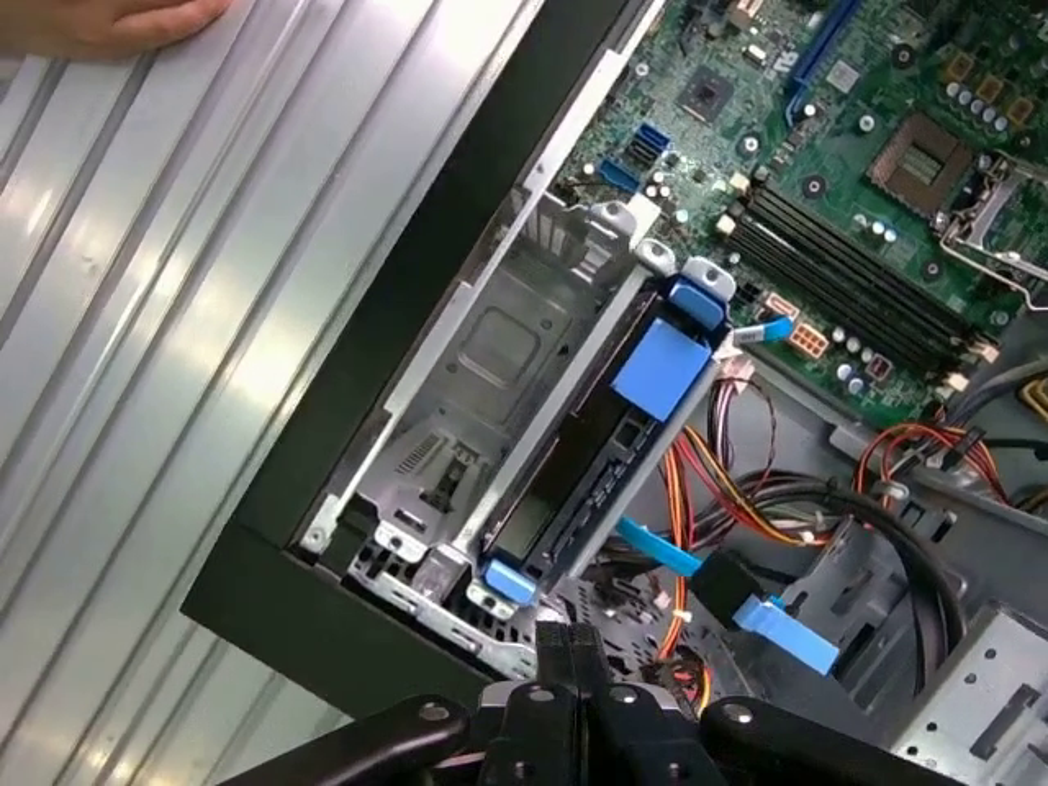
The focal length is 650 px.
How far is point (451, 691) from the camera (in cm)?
19.8
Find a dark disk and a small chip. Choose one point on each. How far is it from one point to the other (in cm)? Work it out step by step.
Dark disk: pixel (813, 187), depth ~ 32.4 cm
Small chip: pixel (708, 94), depth ~ 31.8 cm
Offset across the image ~ 7.0 cm
Depth offset = 32.4 - 31.8 = 0.6 cm
Total distance = sqrt(offset across the image**2 + depth offset**2) = sqrt(7.0**2 + 0.6**2) = 7.0 cm
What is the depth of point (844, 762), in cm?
9.6
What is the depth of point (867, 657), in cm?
35.0
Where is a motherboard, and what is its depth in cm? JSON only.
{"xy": [845, 151], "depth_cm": 32.2}
